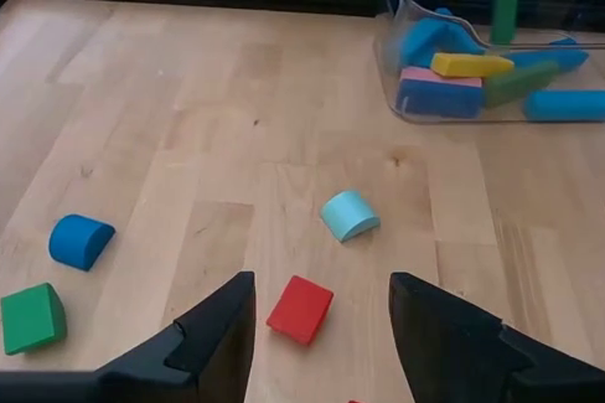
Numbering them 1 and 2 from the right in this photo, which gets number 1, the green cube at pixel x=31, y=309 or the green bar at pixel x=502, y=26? the green bar
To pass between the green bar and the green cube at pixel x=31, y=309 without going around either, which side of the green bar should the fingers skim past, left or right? left
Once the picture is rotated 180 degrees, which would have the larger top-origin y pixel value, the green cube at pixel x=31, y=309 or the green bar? the green bar
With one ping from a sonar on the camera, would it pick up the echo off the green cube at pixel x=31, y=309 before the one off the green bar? yes
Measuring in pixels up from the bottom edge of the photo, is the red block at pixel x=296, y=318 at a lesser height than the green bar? yes
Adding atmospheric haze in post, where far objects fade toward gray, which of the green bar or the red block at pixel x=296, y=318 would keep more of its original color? the red block
